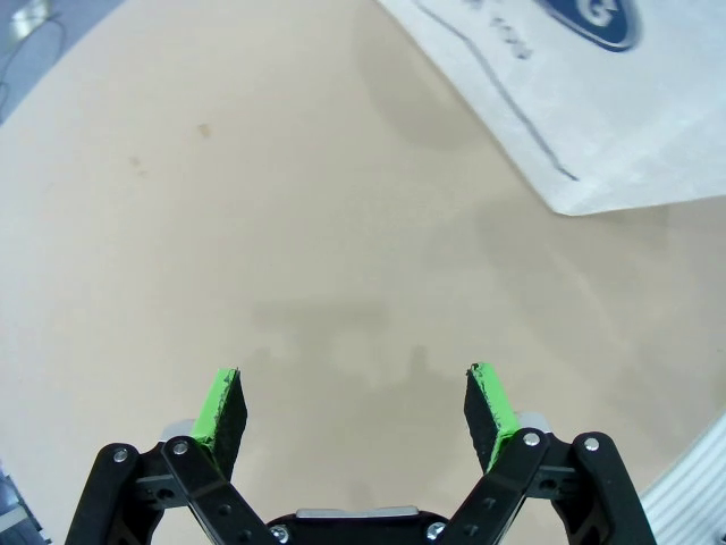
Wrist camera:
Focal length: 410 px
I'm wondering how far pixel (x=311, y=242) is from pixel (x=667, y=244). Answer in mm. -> 249 mm
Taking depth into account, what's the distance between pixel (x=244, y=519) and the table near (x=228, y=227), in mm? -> 212 mm
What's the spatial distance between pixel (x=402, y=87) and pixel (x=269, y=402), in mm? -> 223 mm
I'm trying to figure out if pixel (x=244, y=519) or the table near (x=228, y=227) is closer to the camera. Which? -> pixel (x=244, y=519)
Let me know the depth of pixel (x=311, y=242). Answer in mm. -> 253 mm
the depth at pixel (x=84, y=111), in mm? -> 271 mm
